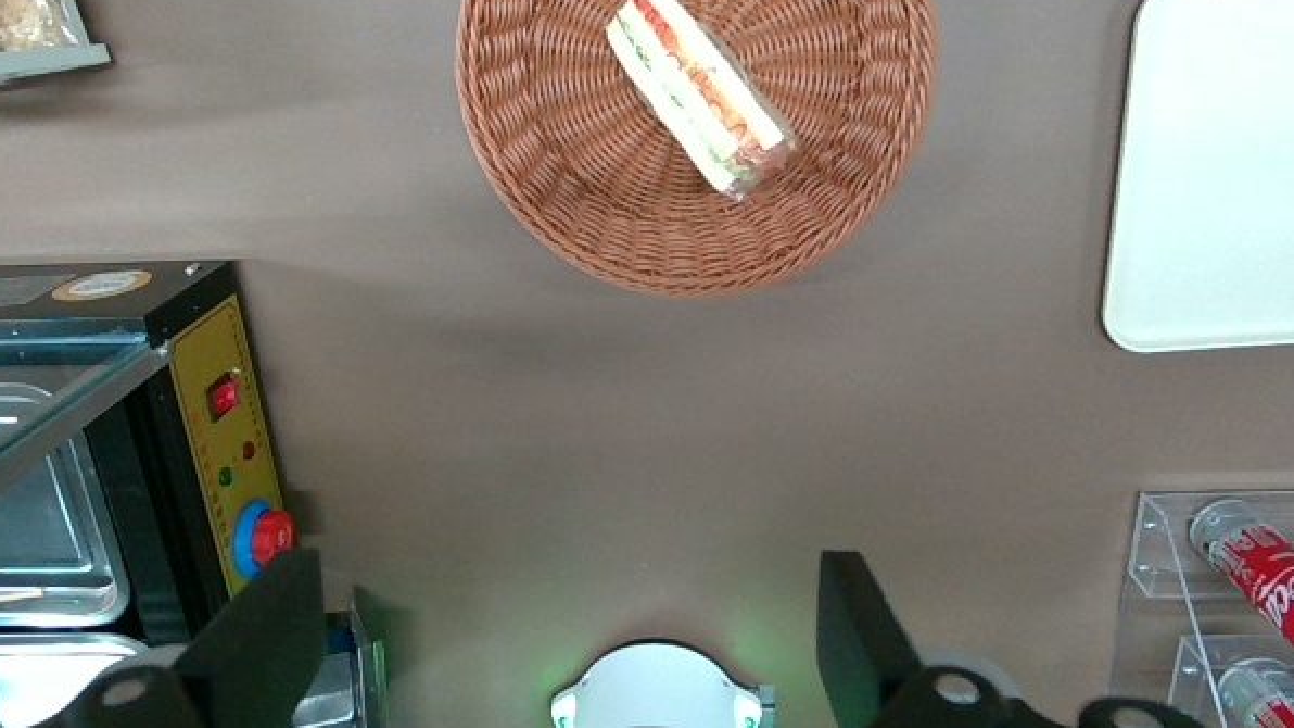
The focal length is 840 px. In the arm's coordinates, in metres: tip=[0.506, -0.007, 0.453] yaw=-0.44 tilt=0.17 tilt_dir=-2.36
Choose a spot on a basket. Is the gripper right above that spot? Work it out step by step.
Basket: pixel (537, 153)
Spot straight below the gripper: (654, 165)
Offset right in the image ≈ -0.079 m
Offset up in the image ≈ 0.010 m
Image right, in the arm's axes = (cos(yaw), sin(yaw)) = (cos(-0.44), sin(-0.44)) = (0.905, -0.426)
Image up, in the arm's axes = (-sin(yaw), cos(yaw)) = (0.426, 0.905)
Move = offset right × image right + offset up × image up = -0.079 × (0.905, -0.426) + 0.010 × (0.426, 0.905) = (-0.067, 0.043) m
New position = tip + move = (0.506, -0.007) + (-0.067, 0.043) = (0.439, 0.036) m
Distance to move = √((-0.067)² + 0.043²) = 0.080 m
Lined up (within 0.02 m)? 0.080 ≥ 0.02, so no
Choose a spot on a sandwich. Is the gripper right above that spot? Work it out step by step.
Sandwich: pixel (698, 88)
Spot straight below the gripper: (654, 165)
Offset right in the image ≈ 0.028 m
Offset up in the image ≈ 0.058 m
Image right, in the arm's axes = (cos(yaw), sin(yaw)) = (cos(-0.44), sin(-0.44)) = (0.905, -0.426)
Image up, in the arm's axes = (-sin(yaw), cos(yaw)) = (0.426, 0.905)
Move = offset right × image right + offset up × image up = 0.028 × (0.905, -0.426) + 0.058 × (0.426, 0.905) = (0.050, 0.041) m
New position = tip + move = (0.506, -0.007) + (0.050, 0.041) = (0.556, 0.034) m
Distance to move = √(0.050² + 0.041²) = 0.065 m
Lined up (within 0.02 m)? 0.065 ≥ 0.02, so no
